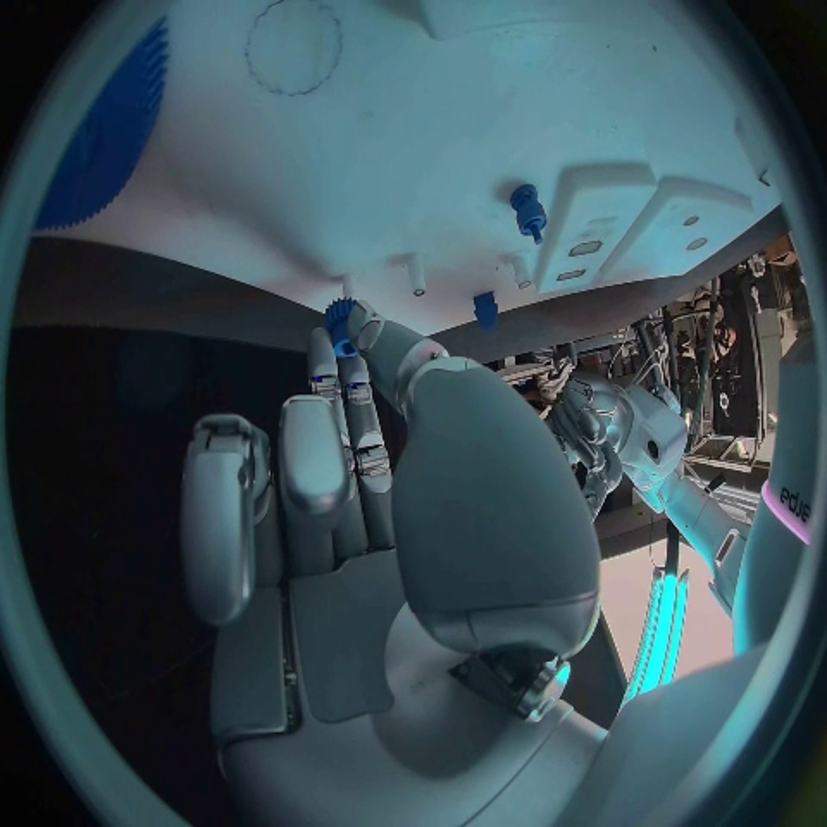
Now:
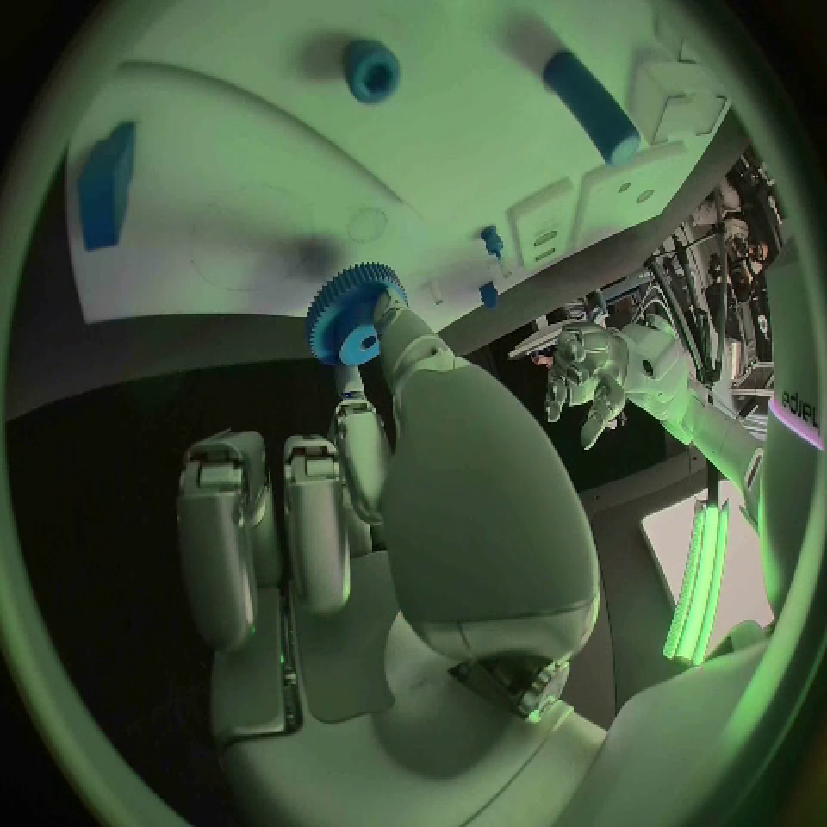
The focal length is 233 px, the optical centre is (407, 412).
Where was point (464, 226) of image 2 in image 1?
[495, 161]
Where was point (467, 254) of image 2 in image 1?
[480, 227]
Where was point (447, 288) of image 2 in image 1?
[432, 280]
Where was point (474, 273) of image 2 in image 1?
[476, 268]
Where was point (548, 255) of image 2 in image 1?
[573, 278]
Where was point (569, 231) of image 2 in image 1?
[610, 253]
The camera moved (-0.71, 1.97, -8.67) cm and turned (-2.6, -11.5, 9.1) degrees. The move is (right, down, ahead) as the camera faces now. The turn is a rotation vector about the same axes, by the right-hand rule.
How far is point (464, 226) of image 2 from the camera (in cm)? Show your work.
Match in image 1: (495, 161)
Lens distortion: too large to triangulate
Estimated depth ~ 14.2 cm
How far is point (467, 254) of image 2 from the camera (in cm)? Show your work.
Match in image 1: (480, 227)
Lens distortion: too large to triangulate
Estimated depth ~ 17.9 cm
